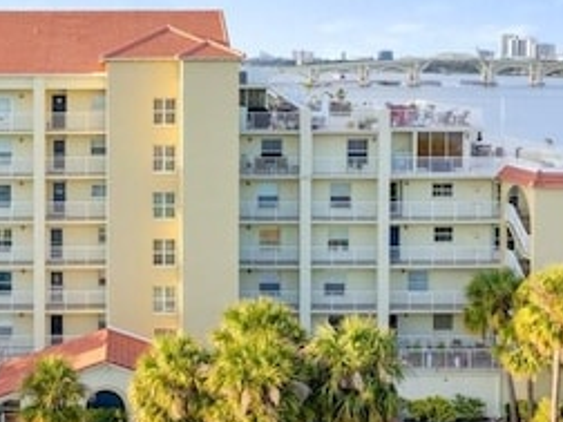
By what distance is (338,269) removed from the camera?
5098 centimetres

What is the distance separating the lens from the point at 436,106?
2191 inches

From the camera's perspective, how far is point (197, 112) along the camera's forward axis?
154 feet

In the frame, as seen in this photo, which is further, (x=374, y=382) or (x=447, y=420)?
(x=447, y=420)

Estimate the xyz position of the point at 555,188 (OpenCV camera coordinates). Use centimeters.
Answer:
(1065, -89, 4882)

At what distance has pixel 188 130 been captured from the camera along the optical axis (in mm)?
46920

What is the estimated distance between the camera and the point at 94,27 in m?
52.9

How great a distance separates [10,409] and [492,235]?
69.7 ft

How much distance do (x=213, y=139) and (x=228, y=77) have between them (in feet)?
8.26

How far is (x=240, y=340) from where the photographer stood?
32.6m

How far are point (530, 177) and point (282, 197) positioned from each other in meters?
9.91

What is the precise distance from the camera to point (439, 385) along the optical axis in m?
48.1

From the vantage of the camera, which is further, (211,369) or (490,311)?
(490,311)

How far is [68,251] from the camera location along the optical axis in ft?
162

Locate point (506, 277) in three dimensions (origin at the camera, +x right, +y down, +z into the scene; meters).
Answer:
(8.38, 2.51, 46.71)

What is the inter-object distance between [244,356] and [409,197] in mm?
20862

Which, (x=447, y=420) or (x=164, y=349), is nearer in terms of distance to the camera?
(x=164, y=349)

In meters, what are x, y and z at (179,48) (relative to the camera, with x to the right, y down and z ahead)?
(-4.02, -6.47, 47.44)

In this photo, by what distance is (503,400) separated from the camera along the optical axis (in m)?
48.3

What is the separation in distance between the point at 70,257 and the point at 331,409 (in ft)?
61.5

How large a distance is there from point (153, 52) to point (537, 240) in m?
16.9
